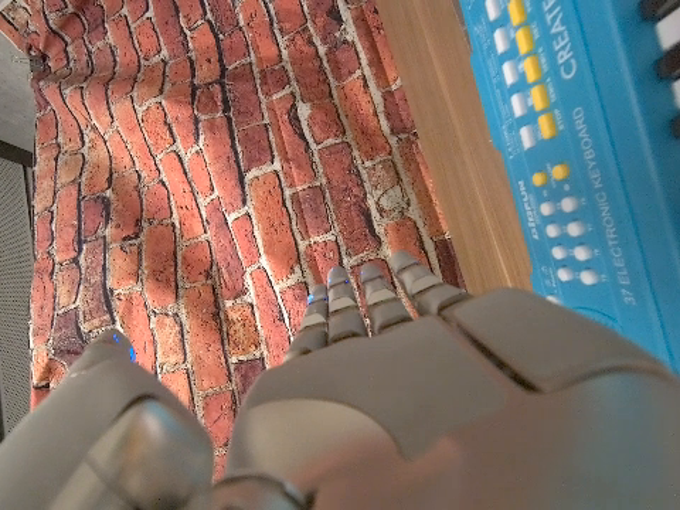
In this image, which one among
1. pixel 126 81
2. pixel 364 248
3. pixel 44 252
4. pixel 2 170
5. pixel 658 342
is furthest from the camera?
pixel 2 170

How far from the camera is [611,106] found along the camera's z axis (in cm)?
13.7

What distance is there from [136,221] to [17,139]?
1.232 meters

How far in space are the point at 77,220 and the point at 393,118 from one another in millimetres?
686

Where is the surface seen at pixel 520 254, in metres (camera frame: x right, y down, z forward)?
(0.172, 0.000, 0.339)

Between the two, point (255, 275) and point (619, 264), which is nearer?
point (619, 264)

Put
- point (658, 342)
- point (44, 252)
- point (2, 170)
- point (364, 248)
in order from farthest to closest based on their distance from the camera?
point (2, 170)
point (44, 252)
point (364, 248)
point (658, 342)

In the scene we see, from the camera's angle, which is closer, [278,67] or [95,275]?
[95,275]

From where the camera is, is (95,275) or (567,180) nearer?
(567,180)

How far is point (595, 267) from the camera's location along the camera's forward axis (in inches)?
6.36

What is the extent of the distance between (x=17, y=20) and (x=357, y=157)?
1.101 m

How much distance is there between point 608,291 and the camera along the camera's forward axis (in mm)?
159

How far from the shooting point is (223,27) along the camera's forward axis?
0.713 meters

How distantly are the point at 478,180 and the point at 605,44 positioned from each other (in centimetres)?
26.2

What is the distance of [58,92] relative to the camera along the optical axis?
2.303ft

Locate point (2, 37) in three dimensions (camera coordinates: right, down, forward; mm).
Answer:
(-1077, -640, 868)

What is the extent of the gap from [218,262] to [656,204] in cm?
59.1

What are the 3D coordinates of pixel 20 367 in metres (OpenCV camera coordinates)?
(-1.242, 0.403, 1.042)

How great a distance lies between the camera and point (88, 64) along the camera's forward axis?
0.759 metres

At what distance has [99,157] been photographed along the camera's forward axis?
2.255ft

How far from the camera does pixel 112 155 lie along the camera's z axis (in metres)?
0.686

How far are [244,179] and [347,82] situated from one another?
0.269 metres

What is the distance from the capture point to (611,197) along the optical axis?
146 mm
